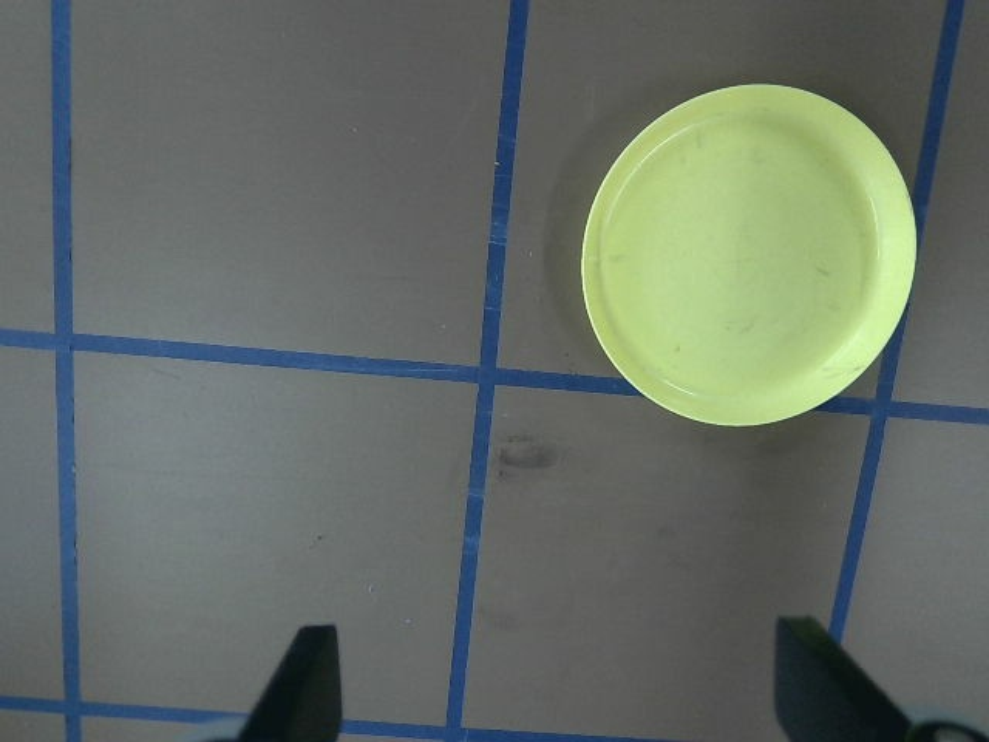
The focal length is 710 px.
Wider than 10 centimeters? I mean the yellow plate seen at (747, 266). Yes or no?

yes

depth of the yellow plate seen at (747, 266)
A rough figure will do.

Close to 41 centimeters.

